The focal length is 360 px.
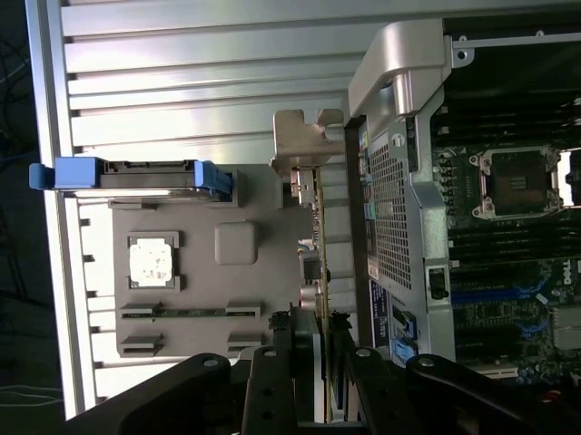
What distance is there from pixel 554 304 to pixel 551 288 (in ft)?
0.06

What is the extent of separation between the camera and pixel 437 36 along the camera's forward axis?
0.729 feet

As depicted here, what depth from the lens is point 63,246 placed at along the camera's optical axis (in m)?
0.39

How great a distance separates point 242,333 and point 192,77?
0.28m

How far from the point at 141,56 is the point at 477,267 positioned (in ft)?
1.41

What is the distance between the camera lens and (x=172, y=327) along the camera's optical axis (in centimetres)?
38.7

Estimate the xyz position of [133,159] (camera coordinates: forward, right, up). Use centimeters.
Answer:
(39.2, -17.2, 6.9)

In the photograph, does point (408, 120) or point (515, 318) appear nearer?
point (408, 120)

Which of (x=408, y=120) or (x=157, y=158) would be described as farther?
(x=157, y=158)

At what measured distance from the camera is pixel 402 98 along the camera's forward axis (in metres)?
0.23

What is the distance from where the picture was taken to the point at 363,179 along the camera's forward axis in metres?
0.36

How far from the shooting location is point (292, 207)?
0.39 m

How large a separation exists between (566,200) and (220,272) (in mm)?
371

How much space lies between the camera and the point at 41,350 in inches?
48.99

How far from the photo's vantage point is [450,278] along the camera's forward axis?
14.82 inches

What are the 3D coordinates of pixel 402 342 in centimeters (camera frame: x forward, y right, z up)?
(26.9, 8.5, -9.1)

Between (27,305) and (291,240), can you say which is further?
(27,305)
